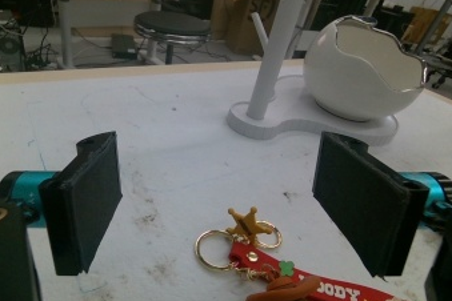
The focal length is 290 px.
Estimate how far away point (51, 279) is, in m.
0.156
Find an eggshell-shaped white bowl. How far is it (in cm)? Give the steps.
Position in the image: (363, 76)
Edges: (312, 44), (409, 102)
Span in pixels = √((409 − 312)² + (102 − 44)²) = 113 px
Physical span ≈ 12.3 cm
Distance from the camera = focal length × physical span / span in pixels = 290 × 12.3 / 113 = 31.6 cm
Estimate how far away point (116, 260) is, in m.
0.171
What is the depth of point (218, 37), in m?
2.867
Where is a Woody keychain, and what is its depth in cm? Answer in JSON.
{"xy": [295, 287], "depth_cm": 14.3}
